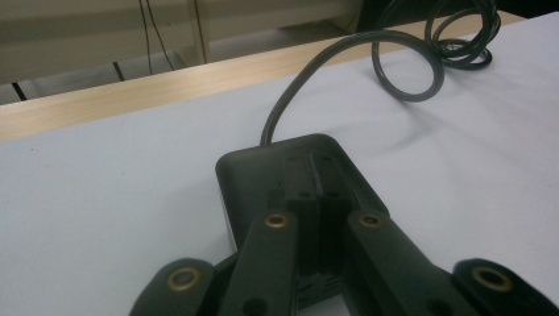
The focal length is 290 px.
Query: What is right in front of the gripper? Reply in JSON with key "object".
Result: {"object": "black box"}
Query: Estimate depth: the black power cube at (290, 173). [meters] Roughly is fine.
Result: 0.09 meters.
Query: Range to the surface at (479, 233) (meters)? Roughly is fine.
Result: 0.17 meters.
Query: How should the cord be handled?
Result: Gently, without yanking or kinking it
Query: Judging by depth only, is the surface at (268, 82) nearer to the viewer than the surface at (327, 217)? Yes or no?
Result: No.
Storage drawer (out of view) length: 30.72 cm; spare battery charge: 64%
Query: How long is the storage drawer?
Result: 30.72 cm
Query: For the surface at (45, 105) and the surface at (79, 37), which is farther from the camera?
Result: The surface at (79, 37).
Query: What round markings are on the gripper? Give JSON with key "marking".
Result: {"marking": "brass-coloured rings"}
